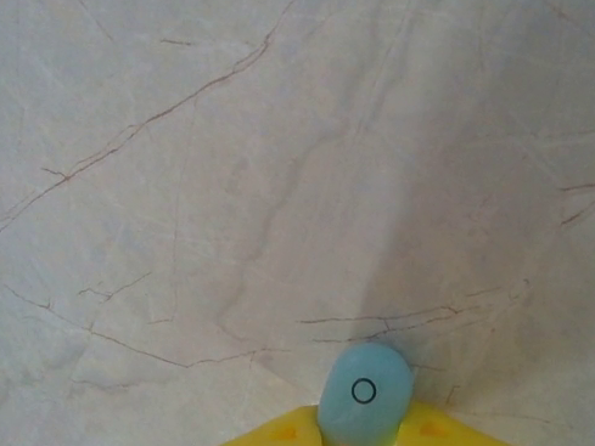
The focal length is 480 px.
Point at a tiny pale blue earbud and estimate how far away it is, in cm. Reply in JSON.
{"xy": [369, 390], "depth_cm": 8.1}
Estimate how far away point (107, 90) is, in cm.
9.5
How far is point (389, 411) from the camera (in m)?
0.08
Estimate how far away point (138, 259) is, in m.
0.11
